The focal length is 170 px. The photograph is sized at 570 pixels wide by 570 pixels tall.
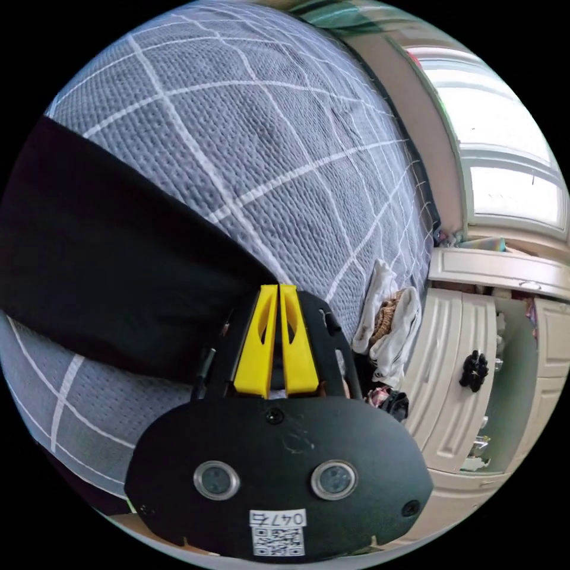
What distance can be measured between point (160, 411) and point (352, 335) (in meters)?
0.385

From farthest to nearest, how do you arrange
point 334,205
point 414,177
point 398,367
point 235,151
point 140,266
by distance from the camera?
point 414,177 > point 398,367 > point 334,205 > point 235,151 > point 140,266

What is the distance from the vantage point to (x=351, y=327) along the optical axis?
1.155 ft

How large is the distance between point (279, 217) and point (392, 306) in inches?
14.50

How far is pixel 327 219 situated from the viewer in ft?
0.858

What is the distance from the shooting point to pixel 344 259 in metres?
0.304

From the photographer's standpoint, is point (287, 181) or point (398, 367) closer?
point (287, 181)

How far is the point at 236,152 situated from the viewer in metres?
0.158

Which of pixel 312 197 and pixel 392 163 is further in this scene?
pixel 392 163

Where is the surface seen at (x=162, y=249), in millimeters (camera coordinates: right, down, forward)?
(-108, -36, 124)

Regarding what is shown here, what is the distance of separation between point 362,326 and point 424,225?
3.973ft

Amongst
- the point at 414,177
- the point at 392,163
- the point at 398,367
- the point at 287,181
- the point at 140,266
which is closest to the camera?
the point at 140,266

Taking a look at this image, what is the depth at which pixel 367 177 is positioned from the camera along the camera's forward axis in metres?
0.350

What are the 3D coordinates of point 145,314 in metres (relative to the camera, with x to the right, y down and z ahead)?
(-0.125, 0.022, 0.120)

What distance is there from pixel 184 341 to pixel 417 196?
1.452m

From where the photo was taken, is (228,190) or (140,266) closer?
(140,266)

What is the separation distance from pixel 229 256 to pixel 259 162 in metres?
0.133

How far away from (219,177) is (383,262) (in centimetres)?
41.8

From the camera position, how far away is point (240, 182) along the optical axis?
6.63 inches

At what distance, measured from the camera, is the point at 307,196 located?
231 millimetres

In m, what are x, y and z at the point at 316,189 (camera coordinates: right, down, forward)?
(0.053, -0.162, 0.239)

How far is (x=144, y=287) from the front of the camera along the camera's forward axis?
11.8 cm

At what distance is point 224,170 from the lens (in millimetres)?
155
